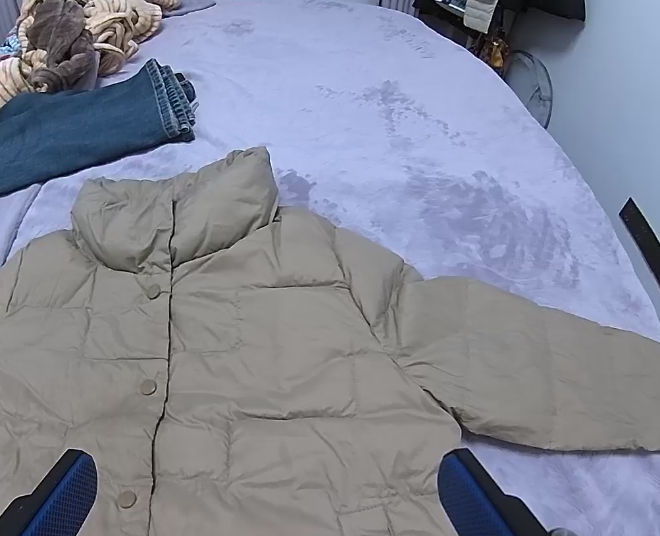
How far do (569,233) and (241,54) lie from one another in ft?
2.393

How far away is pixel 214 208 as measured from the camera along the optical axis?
38.3 cm

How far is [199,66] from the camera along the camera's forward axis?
0.748 meters

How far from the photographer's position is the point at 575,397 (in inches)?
13.05

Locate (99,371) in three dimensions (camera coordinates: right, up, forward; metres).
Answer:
(-0.204, -0.088, 0.309)

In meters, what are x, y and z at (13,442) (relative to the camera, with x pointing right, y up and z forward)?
(-0.266, -0.139, 0.241)

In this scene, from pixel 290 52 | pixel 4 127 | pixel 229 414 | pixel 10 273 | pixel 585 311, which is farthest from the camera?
pixel 290 52

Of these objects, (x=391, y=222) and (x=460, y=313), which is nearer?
(x=460, y=313)

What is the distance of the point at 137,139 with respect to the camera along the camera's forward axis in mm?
537

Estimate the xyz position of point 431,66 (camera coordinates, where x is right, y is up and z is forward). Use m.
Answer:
(0.246, 0.467, 0.833)

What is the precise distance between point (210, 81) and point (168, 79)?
103 millimetres

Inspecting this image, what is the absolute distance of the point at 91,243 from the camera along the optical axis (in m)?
0.372

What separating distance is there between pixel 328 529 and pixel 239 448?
0.090 metres

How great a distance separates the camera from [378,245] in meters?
0.427

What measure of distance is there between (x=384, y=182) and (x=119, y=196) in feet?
1.072

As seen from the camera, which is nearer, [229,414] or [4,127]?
[229,414]

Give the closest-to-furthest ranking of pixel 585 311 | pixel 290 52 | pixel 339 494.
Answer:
pixel 339 494 < pixel 585 311 < pixel 290 52

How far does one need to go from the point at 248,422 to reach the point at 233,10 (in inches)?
47.05

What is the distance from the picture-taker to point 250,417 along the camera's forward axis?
0.297 m

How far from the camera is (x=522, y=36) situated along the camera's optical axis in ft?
5.160

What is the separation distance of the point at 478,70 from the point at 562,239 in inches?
21.44

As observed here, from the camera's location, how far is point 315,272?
0.376 meters
